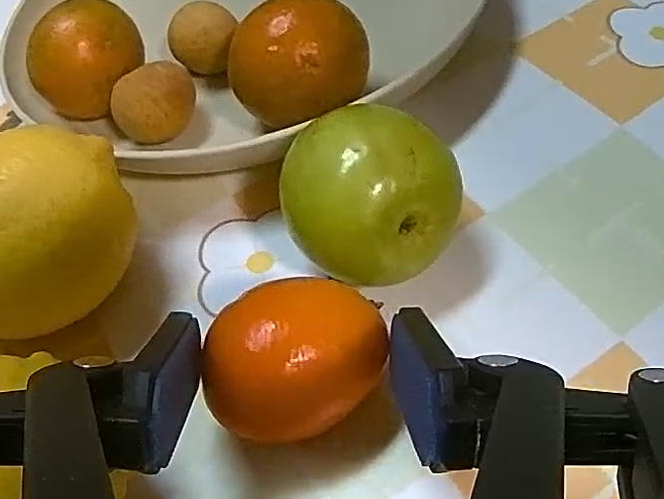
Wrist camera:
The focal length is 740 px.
What would you say the width of the green apple at 368,185 is?
~4.7 cm

Which object, the small brown fruit at 154,100 or the yellow fruit at 32,221, has more distance to the camera?
The small brown fruit

What is the depth value of the green apple at 368,185?
~17.6 cm

